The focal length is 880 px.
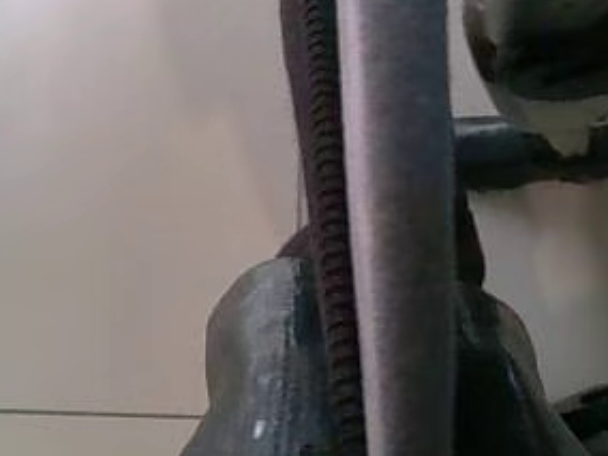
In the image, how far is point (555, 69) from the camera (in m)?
0.489

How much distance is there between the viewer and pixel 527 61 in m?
0.493

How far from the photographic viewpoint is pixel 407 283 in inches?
2.39

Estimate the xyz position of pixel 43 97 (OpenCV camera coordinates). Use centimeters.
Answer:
(-26.2, -13.0, 85.6)

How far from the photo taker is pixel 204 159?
2.737ft

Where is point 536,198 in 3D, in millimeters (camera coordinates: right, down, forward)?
(216, -28, 819)

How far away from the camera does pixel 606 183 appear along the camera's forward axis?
32.04 inches

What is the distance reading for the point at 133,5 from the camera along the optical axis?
86.1 centimetres

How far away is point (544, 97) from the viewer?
1.665ft

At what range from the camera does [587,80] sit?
491 millimetres

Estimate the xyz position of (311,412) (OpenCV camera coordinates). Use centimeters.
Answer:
(0.0, 1.4, 6.7)

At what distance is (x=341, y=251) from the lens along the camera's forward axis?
0.233ft
